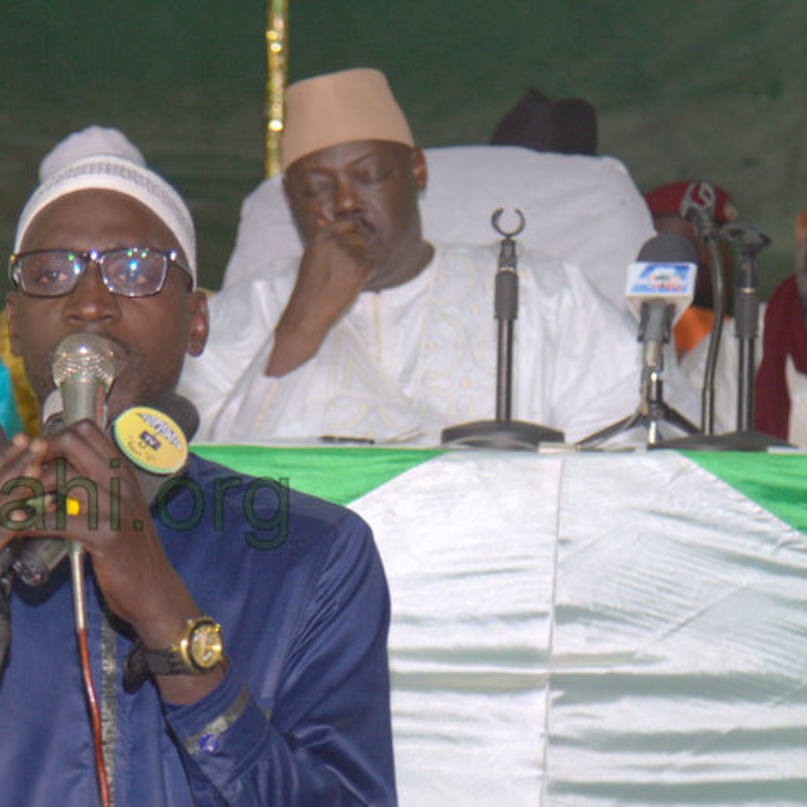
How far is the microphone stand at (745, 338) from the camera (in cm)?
500.0
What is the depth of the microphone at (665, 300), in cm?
497.0
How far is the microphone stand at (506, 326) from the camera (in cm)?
500.0
